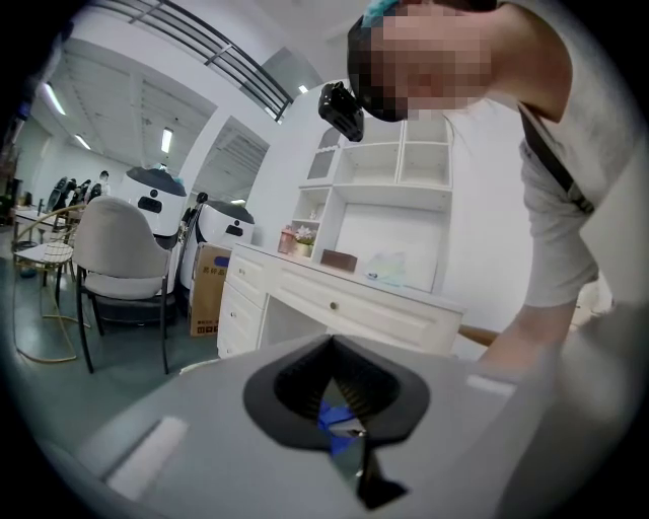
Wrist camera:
I want to know how far the spot at pixel (x=438, y=232) is from the camera.
A: 79.9 cm B: 702.2 cm C: 164.9 cm D: 340.3 cm

A

From where this photo was taken, how far away is the spot at pixel (x=433, y=155)?
A: 72.3 cm B: 40.5 cm

A

Given the spot at pixel (x=267, y=279) and the spot at pixel (x=422, y=274), return the one farther from the camera.
A: the spot at pixel (x=422, y=274) B: the spot at pixel (x=267, y=279)

A

How far from the camera would you say the spot at pixel (x=451, y=280) is?
A: 99.5 cm B: 62.8 cm C: 157.9 cm D: 39.6 cm

B

Please verify whether the lens is less than 200 cm from the spot at pixel (x=379, y=166).
A: No B: Yes

B

Q: distance between the spot at pixel (x=438, y=232) and the spot at pixel (x=379, y=166)?
A: 133.9 cm B: 64.5 cm C: 278.1 cm D: 577.5 cm

B

Find the distance between the spot at pixel (x=389, y=170) and the camera.
A: 99.7 cm B: 157.4 cm

A

Taking depth into account, what's the distance between the spot at pixel (x=433, y=155) and the spot at pixel (x=422, y=274)?
A: 143.2 cm B: 74.0 cm

B

